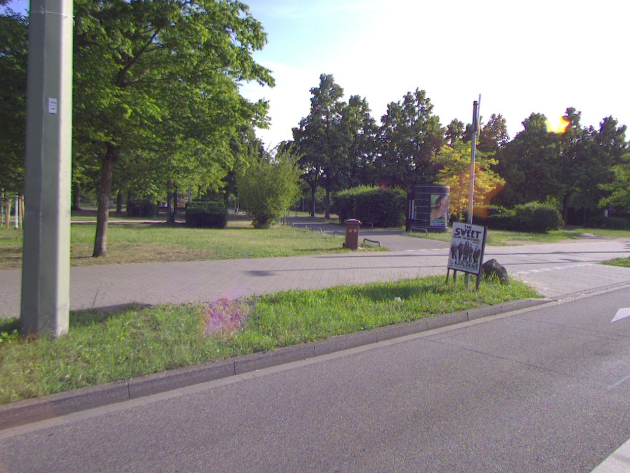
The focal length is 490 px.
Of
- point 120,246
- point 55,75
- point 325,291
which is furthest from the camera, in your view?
point 120,246

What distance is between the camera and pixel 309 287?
7874mm

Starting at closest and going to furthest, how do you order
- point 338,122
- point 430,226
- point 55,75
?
point 55,75 → point 430,226 → point 338,122

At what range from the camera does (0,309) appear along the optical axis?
5856 millimetres

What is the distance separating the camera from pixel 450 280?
9.30m

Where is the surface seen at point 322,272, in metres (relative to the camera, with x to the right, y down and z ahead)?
(0.15, 0.71, 10.03)

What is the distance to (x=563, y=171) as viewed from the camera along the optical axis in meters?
53.7

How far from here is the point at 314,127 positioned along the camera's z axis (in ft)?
156

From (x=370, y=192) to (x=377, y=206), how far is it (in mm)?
992

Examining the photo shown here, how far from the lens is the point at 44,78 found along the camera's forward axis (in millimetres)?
4770

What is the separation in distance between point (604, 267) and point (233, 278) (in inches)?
429

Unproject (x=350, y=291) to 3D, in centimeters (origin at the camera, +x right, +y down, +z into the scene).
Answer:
(56, 84, 784)

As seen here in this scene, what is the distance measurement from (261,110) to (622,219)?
5120 cm

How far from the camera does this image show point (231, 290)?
771 cm

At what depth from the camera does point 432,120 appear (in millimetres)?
48630

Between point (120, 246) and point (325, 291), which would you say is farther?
point (120, 246)

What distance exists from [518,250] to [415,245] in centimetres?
365

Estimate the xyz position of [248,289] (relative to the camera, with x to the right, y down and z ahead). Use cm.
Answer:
(-105, 81, 777)

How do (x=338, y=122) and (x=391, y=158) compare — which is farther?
(x=391, y=158)

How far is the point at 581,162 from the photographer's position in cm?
5649

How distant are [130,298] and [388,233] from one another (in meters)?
20.0

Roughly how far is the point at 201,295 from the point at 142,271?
2361mm

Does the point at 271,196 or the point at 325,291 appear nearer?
the point at 325,291
